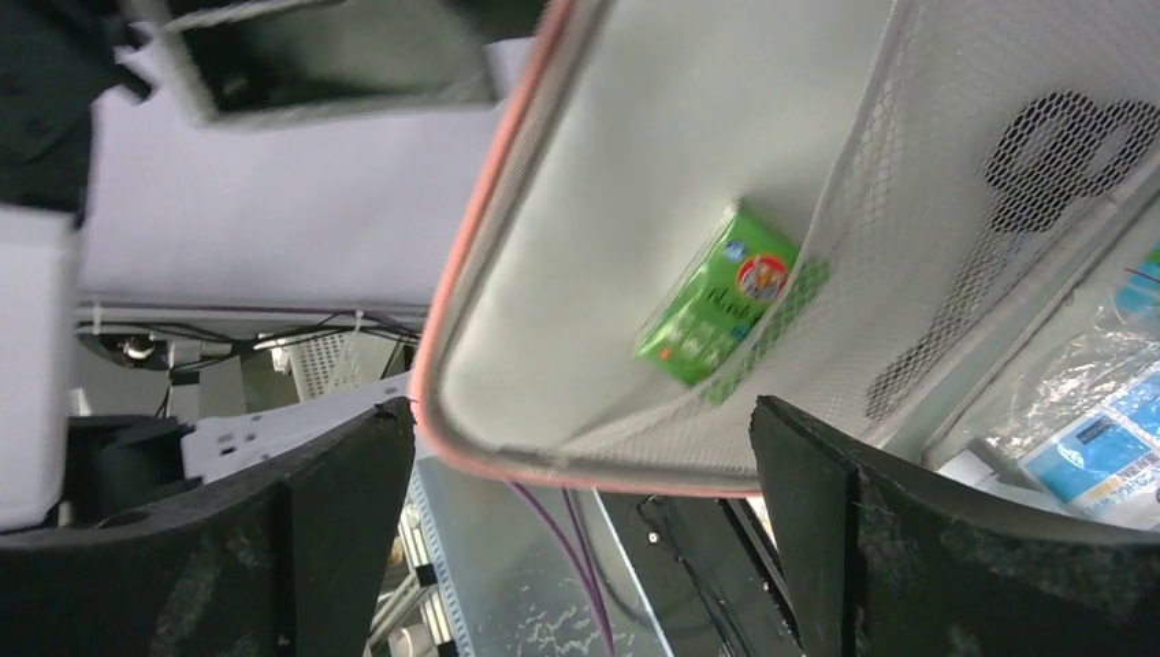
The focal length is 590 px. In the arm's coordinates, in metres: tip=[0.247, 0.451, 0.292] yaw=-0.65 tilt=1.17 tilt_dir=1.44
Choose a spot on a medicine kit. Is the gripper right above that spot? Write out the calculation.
Medicine kit: pixel (811, 192)
Going straight down, the gripper lands at: (882, 389)
Offset right in the image ~ 0.019 m, ignoring height (the point only appears left of the landing spot because of the viewpoint)
Offset up in the image ~ 0.066 m
Image right, in the arm's axes = (cos(yaw), sin(yaw)) = (cos(-0.65), sin(-0.65)) = (0.796, -0.605)
Image up, in the arm's axes = (-sin(yaw), cos(yaw)) = (0.605, 0.796)
Move = offset right * image right + offset up * image up = 0.019 * (0.796, -0.605) + 0.066 * (0.605, 0.796) = (0.055, 0.041) m
Target = tip + move = (0.247, 0.451) + (0.055, 0.041) = (0.302, 0.492) m
Length of the move = sqrt(0.055**2 + 0.041**2) = 0.069 m
Lined up (within 0.02 m)? 0.069 >= 0.02, so no
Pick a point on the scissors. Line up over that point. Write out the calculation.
Scissors: pixel (1060, 130)
Going straight down, the gripper lands at: (882, 389)
Offset right in the image ~ 0.070 m
Offset up in the image ~ 0.090 m
Image right, in the arm's axes = (cos(yaw), sin(yaw)) = (cos(-0.65), sin(-0.65)) = (0.796, -0.605)
Image up, in the arm's axes = (-sin(yaw), cos(yaw)) = (0.605, 0.796)
Move = offset right * image right + offset up * image up = 0.070 * (0.796, -0.605) + 0.090 * (0.605, 0.796) = (0.110, 0.029) m
Target = tip + move = (0.247, 0.451) + (0.110, 0.029) = (0.357, 0.480) m
Length of the move = sqrt(0.110**2 + 0.029**2) = 0.114 m
Lined up already (within 0.02 m)? 0.114 >= 0.02, so no
